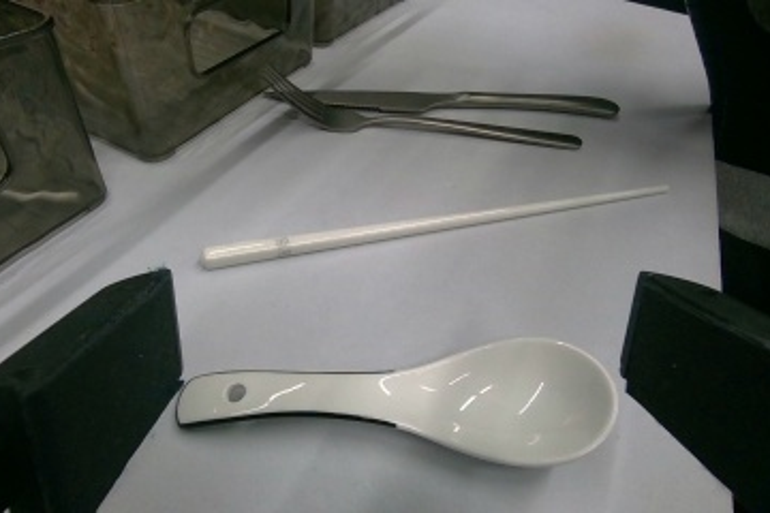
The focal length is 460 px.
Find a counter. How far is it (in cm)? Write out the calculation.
Pixel: (503, 266)
Edges: (22, 256), (717, 256)
Span in pixels = 717 - 22 = 695 px
Actual span ≈ 30.9 cm
Depth = focal length · actual span / span in pixels = 460 · 30.9 / 695 = 20.5 cm
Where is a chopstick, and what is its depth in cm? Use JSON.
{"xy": [420, 225], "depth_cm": 21.1}
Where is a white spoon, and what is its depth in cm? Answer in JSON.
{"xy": [409, 402], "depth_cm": 14.2}
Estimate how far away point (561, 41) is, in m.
0.38
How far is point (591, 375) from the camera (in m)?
0.14
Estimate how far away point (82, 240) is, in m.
0.19
